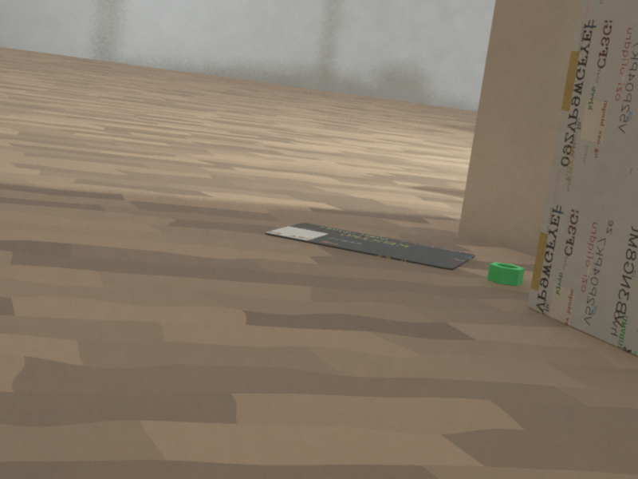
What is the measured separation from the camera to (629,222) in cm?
37.3

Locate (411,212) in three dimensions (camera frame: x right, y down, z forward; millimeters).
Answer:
(54, -16, 673)

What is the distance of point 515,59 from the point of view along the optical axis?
57.4cm

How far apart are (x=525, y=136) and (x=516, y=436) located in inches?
12.80

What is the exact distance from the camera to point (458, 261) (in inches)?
19.94

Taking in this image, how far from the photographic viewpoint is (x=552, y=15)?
55.7 centimetres

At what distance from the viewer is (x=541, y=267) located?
41.6 cm

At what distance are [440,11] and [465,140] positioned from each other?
216.2 centimetres

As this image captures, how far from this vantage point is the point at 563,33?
0.552 meters

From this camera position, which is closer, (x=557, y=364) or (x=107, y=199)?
(x=557, y=364)

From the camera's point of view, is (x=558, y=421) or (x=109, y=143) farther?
(x=109, y=143)

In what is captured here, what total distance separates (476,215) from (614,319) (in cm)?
22.0

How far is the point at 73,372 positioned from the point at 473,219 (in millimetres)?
360

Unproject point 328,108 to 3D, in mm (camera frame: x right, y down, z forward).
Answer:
(19, -248, 2172)

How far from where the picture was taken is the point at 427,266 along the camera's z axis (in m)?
0.487

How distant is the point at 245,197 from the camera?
2.073 ft

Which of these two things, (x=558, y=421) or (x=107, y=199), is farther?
(x=107, y=199)
